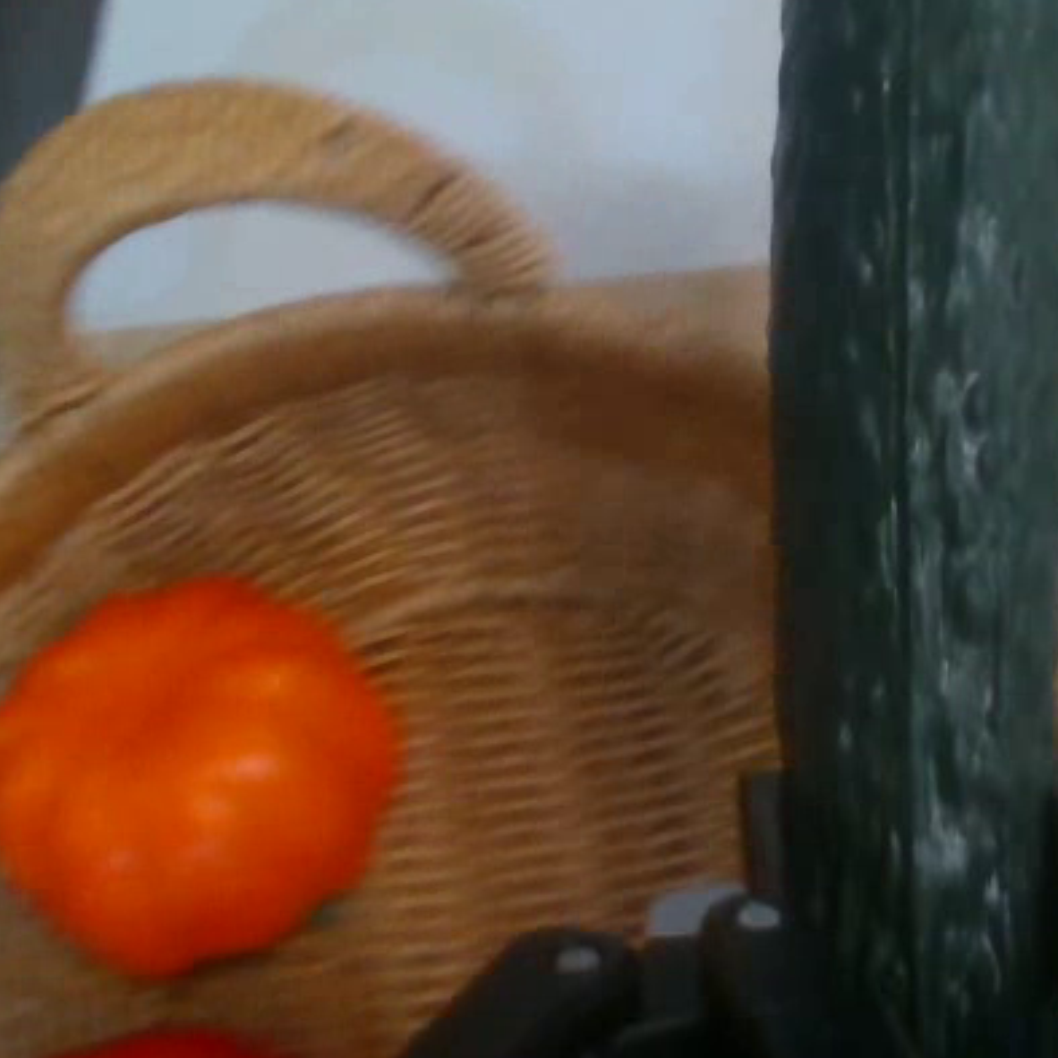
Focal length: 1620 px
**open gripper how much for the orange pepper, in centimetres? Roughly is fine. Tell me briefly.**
Close to 7 cm.

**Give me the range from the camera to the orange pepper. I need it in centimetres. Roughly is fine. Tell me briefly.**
Close to 29 cm.

